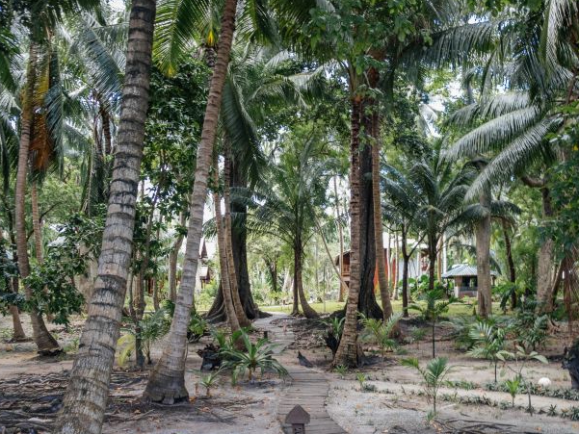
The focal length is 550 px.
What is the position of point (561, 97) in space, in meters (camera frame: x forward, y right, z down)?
(13.64, 6.87, -3.02)

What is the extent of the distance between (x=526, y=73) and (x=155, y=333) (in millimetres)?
9027

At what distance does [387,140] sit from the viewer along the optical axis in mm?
18906

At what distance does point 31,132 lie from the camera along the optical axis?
12982 millimetres

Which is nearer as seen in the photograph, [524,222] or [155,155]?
[155,155]

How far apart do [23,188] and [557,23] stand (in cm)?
1101

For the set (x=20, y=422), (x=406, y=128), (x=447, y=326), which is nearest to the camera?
(x=20, y=422)

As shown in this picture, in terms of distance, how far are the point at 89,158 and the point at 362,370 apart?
12175 mm

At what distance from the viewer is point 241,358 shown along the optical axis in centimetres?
925

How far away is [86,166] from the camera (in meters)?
19.4

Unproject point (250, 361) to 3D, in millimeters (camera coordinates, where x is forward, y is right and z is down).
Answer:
(9036, -635, 2345)

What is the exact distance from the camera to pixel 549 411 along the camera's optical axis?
21.8ft

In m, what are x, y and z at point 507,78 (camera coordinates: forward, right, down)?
(14.39, 5.77, -3.68)

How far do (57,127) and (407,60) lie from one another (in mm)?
8221

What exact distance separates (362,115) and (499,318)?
19.3 ft

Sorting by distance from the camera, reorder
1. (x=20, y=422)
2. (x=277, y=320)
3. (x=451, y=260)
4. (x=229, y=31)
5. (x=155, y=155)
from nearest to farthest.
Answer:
(x=20, y=422) < (x=229, y=31) < (x=155, y=155) < (x=277, y=320) < (x=451, y=260)

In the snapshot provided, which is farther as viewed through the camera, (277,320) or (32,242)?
(32,242)

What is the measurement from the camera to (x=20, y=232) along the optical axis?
12.3m

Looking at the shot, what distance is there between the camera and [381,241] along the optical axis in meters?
13.4

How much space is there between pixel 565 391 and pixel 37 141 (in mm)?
11875

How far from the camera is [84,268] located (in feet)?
39.7

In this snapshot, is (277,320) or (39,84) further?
(277,320)

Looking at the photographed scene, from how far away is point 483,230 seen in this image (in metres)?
19.8
